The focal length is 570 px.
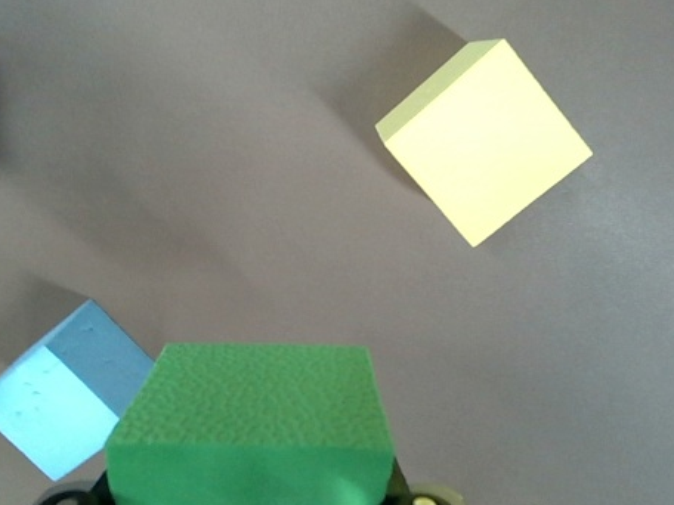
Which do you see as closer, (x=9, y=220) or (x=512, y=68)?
(x=512, y=68)

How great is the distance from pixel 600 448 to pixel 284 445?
31.0 cm

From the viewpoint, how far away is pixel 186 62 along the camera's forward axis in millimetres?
286

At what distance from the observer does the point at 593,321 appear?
331mm

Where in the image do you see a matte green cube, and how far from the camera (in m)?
(250, 449), 0.112 m

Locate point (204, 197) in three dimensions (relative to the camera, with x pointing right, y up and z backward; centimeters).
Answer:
(-7.2, 3.0, -30.8)

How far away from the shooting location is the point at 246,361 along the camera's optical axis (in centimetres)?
15.1

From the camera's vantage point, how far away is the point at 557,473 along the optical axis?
0.364 metres

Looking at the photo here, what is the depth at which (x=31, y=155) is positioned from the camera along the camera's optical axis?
30.0 centimetres

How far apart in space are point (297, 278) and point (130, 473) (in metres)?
0.213

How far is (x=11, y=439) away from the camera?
11.38 inches

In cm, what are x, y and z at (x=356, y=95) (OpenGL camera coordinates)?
(1.0, 7.9, -29.1)

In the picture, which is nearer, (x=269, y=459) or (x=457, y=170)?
(x=269, y=459)

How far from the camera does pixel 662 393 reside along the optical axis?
0.345 m

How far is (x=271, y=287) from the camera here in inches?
12.79

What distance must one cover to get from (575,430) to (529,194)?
183 mm

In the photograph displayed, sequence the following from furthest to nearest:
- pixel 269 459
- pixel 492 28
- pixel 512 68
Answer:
pixel 492 28 > pixel 512 68 > pixel 269 459

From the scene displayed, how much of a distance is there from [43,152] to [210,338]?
0.140 metres
